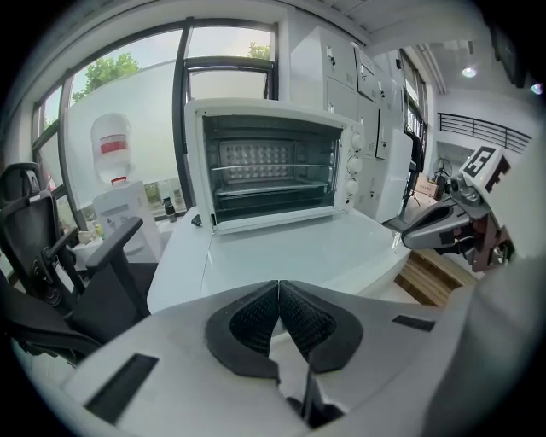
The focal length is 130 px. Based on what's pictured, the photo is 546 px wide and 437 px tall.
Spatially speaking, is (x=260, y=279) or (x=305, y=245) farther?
(x=305, y=245)

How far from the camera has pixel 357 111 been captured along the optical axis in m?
0.644

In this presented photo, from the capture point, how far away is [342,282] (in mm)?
183

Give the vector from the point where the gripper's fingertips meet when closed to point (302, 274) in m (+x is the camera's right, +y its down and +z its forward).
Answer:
(0.035, 0.039, 0.090)

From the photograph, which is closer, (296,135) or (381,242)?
(381,242)

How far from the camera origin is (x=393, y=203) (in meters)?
1.192

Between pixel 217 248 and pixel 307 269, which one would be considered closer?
pixel 307 269

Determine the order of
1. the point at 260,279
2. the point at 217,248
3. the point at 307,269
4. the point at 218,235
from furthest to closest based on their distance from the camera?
the point at 218,235 > the point at 217,248 > the point at 307,269 > the point at 260,279

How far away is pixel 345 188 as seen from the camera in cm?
32.9

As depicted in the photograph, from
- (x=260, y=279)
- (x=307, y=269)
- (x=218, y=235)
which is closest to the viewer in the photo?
(x=260, y=279)

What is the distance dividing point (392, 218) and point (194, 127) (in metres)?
2.039

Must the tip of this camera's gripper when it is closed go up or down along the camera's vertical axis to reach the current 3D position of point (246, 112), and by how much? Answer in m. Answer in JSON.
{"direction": "up", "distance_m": 0.242}

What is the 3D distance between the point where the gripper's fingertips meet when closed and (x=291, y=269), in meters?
0.107

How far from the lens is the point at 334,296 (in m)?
0.067

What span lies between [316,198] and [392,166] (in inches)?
50.20

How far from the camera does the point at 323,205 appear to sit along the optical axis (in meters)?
0.365

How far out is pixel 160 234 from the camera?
889 millimetres

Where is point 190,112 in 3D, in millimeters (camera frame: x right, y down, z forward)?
(-140, -174, 152)

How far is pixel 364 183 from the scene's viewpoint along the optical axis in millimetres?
940

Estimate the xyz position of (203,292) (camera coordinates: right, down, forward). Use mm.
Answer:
(-107, 110, 160)

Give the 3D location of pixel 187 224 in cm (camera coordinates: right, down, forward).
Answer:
(-26.0, 1.7, 33.4)

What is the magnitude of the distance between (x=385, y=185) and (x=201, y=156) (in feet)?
4.981

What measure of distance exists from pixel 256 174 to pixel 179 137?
0.992m

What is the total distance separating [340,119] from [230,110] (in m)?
0.246

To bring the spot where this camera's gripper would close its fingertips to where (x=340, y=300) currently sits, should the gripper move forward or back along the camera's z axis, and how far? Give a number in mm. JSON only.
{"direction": "back", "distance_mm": 49}

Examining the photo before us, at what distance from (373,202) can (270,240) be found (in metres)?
1.276

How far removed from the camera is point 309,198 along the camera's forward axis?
1.251ft
